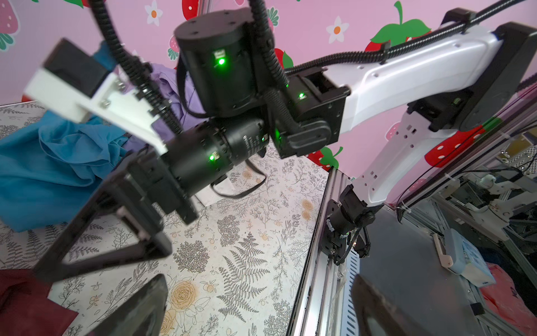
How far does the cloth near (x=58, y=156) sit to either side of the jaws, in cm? The side-to-side move that centers the gripper on the cloth near (x=58, y=156) is 30.4 centimetres left.
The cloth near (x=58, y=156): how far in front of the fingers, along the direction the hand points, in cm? For the fingertips to be even with the cloth near (x=58, y=156), the arm must advance 20.7 centimetres.
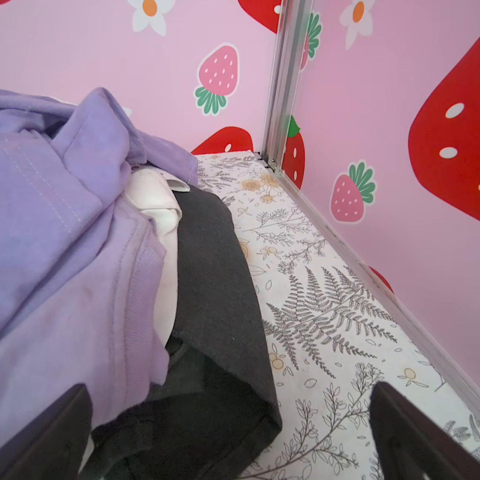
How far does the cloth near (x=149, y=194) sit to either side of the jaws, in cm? The side-to-side move that centers the gripper on the cloth near (x=149, y=194) is 5.8 centimetres left.
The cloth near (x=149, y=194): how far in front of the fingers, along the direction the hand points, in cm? For the fingertips to be even with the cloth near (x=149, y=194), the arm must advance 14.0 centimetres.
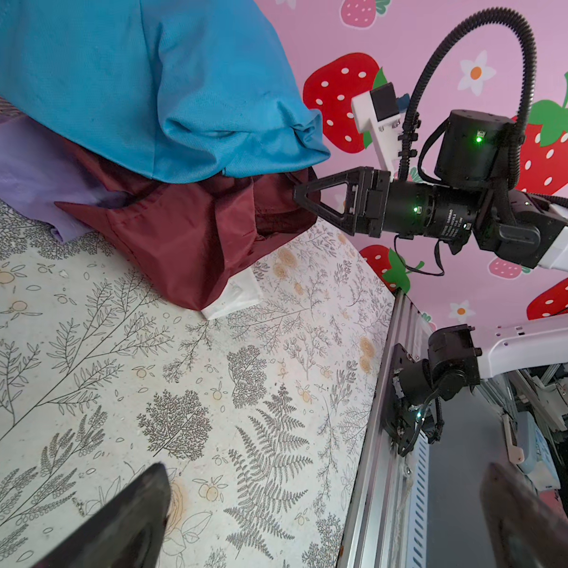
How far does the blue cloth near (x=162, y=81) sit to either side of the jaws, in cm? The side-to-side move that centers the gripper on the blue cloth near (x=162, y=81) is 13.3 centimetres left.
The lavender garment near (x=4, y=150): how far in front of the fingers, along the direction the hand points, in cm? For the fingertips to be even with the lavender garment near (x=4, y=150), the arm must advance 22.0 centimetres.
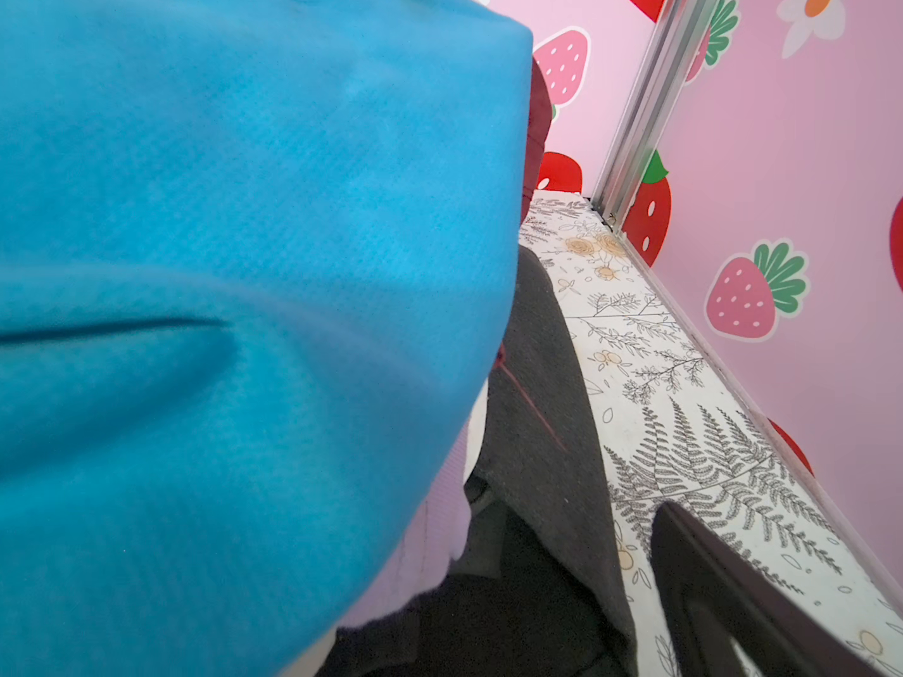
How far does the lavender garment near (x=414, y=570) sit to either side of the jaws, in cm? The side-to-side move that centers the gripper on the lavender garment near (x=414, y=570) is 0.6 centimetres left.
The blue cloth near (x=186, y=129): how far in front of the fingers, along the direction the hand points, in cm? For the fingertips to be even with the blue cloth near (x=186, y=129), the arm must advance 0.7 centimetres.
